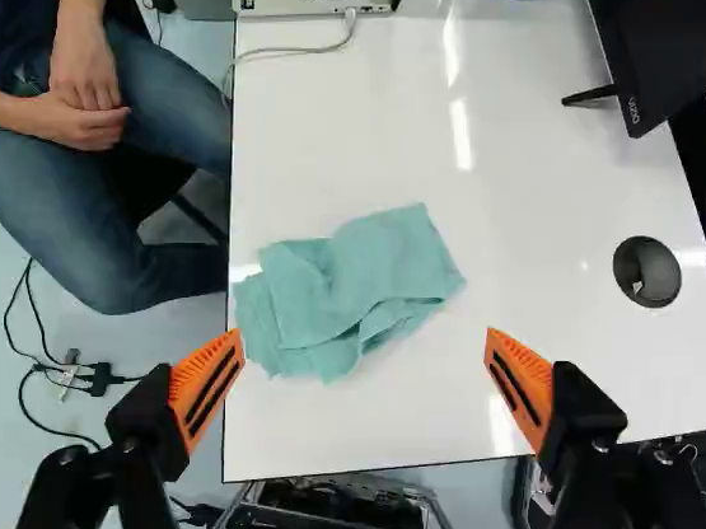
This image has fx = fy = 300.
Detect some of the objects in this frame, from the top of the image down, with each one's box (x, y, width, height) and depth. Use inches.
teal cloth: [234, 203, 230, 178]; 12.4 in
black power cable: [3, 258, 141, 139]; 40.3 in

